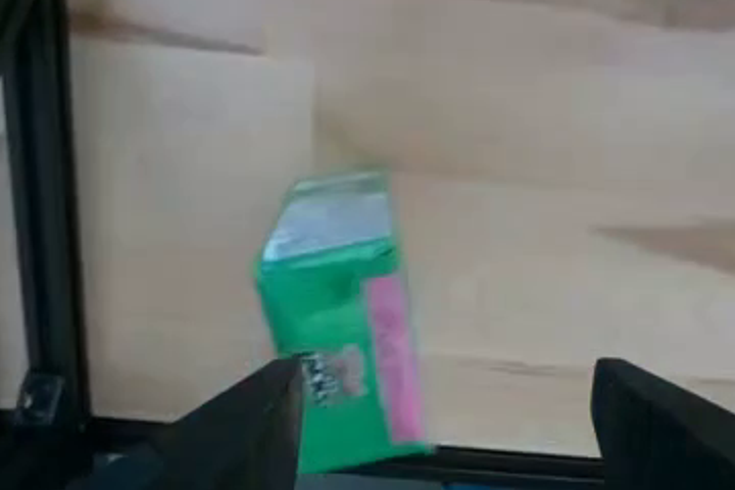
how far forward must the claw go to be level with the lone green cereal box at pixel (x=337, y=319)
7.9 cm
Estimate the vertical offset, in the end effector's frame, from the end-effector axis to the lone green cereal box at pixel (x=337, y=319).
Down 2.2 cm
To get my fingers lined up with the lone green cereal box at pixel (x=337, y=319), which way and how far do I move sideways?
Left 2.7 cm
